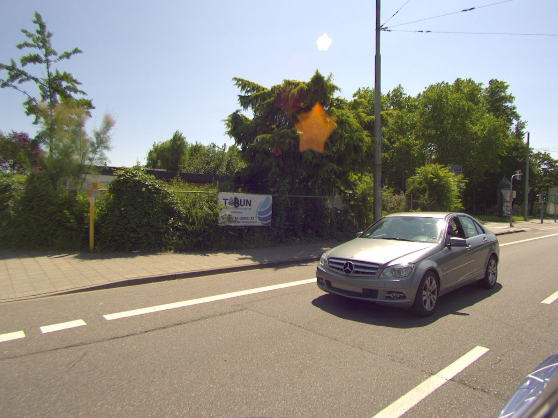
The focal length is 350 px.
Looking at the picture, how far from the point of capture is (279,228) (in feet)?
39.4

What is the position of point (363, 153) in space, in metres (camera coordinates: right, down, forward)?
(3.62, -2.28, 15.07)

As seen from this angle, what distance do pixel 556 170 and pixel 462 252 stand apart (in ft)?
245

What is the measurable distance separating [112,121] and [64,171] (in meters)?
2.13

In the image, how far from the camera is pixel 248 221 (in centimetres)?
1132

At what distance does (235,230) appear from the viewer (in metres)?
10.8

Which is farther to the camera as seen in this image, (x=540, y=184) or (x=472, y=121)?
(x=540, y=184)

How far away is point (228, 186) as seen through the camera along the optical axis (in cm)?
1320

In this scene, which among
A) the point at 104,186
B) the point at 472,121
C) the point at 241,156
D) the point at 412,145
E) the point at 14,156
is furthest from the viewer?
the point at 472,121

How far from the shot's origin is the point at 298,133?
13942mm

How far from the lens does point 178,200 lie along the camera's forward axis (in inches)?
429

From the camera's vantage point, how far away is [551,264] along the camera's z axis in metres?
9.97

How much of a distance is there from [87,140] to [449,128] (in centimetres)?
4658

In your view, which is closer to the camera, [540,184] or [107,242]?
[107,242]

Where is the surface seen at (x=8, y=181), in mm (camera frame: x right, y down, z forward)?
(-8655, -838, 10619)

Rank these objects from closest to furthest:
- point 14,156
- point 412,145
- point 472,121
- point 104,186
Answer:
point 104,186 → point 14,156 → point 412,145 → point 472,121

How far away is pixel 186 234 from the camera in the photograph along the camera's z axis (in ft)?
33.9

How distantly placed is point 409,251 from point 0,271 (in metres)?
8.06

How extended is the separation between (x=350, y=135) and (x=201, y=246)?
24.8 feet

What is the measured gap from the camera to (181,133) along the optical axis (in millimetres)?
44737

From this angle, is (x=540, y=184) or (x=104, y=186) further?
(x=540, y=184)

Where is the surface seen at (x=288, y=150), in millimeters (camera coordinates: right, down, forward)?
(338, -2079, 12746)

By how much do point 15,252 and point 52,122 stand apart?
4001mm
